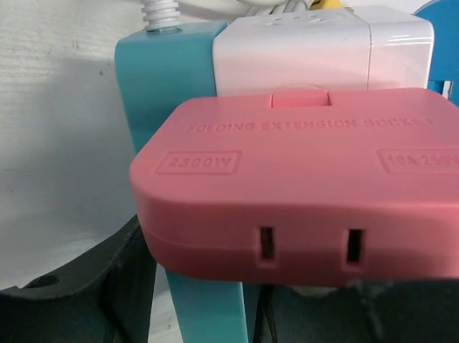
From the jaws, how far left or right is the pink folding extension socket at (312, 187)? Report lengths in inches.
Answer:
Right 1 inch.
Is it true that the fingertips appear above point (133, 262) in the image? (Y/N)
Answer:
Y.
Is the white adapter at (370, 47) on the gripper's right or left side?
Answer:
Right.
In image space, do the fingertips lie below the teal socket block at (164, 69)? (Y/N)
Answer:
Y.
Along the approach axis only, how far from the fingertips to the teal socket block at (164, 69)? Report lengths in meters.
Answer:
0.01 meters.
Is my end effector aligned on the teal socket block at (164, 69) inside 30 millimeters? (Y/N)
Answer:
N.
